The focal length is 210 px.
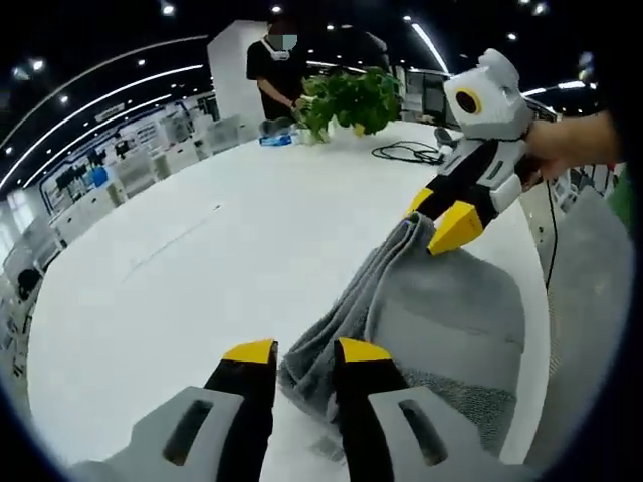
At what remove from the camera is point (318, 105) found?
58.4cm

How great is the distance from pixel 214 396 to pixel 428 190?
0.22 metres

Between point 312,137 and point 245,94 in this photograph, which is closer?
point 312,137

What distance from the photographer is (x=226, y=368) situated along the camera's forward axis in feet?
0.24

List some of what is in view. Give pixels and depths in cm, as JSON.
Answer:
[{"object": "white tabletop", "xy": [201, 260], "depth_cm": 27.5}]

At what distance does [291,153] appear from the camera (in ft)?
2.23

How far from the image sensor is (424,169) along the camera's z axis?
497 mm

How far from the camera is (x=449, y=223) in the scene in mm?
138

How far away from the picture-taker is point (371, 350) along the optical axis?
8.9cm

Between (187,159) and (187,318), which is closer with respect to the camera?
(187,318)

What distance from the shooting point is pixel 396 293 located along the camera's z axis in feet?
0.53

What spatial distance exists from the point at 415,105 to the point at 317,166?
6218mm

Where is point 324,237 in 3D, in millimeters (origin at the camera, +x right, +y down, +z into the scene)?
(12, -10, 292)

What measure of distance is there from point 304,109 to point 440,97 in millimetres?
6050

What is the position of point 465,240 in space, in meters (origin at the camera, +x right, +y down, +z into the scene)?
(0.117, -0.003, 0.136)

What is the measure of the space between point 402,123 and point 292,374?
1.70 metres

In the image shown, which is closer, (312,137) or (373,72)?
(373,72)

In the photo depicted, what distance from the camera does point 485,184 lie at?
123 mm
